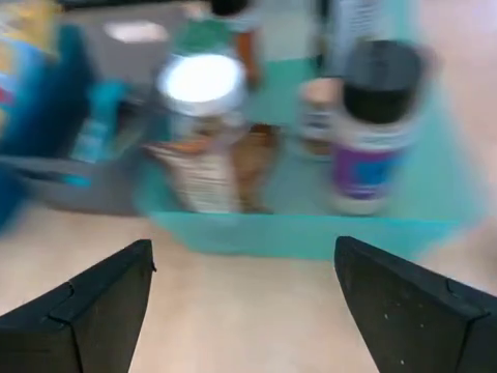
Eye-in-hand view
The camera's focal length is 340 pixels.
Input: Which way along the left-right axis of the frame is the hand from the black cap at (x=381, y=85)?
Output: left
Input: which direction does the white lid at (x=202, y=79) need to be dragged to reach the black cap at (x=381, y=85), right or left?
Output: right
